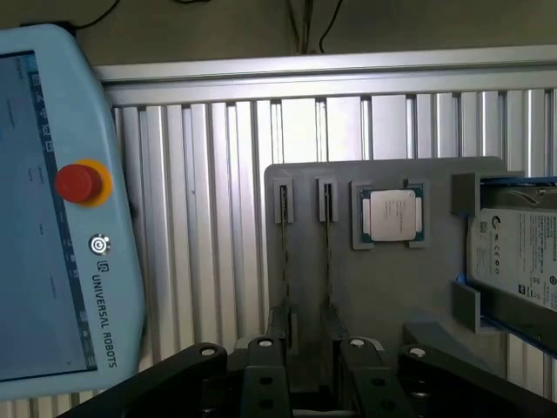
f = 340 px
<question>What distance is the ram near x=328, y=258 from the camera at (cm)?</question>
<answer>I'd say 29.7 centimeters.</answer>
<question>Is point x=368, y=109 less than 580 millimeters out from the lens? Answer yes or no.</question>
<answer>yes</answer>
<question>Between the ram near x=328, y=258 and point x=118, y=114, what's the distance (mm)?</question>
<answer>227 millimeters</answer>
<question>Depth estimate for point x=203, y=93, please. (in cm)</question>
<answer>Maybe 30.4 centimeters.</answer>
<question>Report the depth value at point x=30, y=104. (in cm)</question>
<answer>It's roughly 26.5 centimeters from the lens.</answer>
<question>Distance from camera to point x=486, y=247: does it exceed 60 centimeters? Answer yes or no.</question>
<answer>no</answer>
